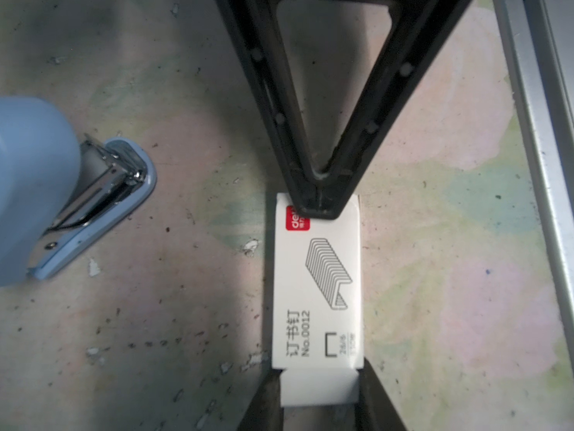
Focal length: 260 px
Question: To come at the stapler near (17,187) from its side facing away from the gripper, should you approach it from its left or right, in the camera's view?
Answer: Left

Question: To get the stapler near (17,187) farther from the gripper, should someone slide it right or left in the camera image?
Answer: Left

